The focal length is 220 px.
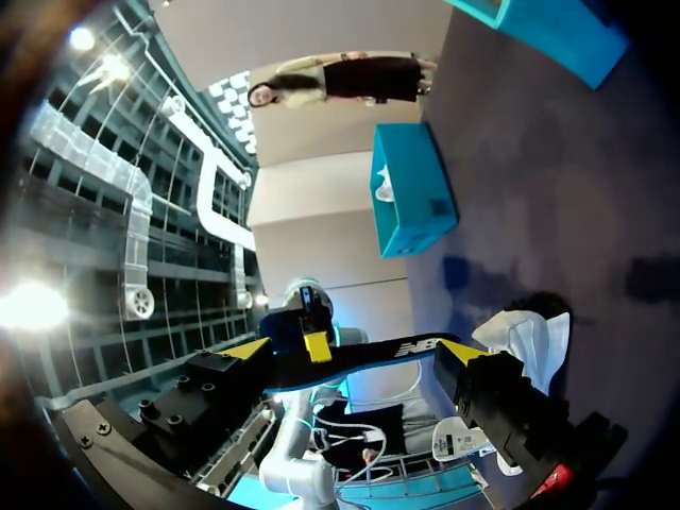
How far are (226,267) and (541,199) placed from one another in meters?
6.710

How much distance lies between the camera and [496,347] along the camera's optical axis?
19.2 cm

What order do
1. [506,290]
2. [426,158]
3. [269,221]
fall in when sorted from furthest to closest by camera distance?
[269,221], [426,158], [506,290]

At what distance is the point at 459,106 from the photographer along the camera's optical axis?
1.081ft

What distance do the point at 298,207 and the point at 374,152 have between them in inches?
51.83

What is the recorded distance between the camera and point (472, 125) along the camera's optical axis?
31.4 cm

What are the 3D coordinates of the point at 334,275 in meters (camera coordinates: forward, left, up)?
(2.035, 0.190, -0.128)

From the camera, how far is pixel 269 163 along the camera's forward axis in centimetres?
206.3

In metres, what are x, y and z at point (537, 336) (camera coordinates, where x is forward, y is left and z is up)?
(0.177, -0.202, -0.083)

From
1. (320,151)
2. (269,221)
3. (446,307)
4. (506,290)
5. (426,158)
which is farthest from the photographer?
(320,151)

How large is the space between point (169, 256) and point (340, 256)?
405.9 centimetres

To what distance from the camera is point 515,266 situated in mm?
280

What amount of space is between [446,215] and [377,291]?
5.498 ft

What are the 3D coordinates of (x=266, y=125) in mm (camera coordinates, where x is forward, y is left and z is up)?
(1753, 858, 1312)

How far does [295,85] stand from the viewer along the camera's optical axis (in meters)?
1.288

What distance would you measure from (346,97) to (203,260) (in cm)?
509.7

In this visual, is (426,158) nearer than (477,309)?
No

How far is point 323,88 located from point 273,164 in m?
1.012

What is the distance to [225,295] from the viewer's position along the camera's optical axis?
5561 millimetres

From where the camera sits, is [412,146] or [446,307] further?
[446,307]

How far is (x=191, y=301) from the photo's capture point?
4.204 meters

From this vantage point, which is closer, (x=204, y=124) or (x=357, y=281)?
(x=357, y=281)

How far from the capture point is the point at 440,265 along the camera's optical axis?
602mm
